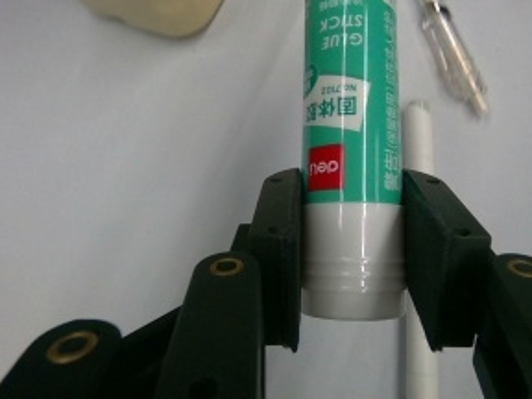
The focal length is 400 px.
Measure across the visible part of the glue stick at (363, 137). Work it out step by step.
Actual size: about 2.1 cm
Edge pixels: (303, 137), (399, 137)
Apparent size = 399 - 303 = 96 px
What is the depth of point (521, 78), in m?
0.20
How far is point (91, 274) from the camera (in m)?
0.19
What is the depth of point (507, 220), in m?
0.19
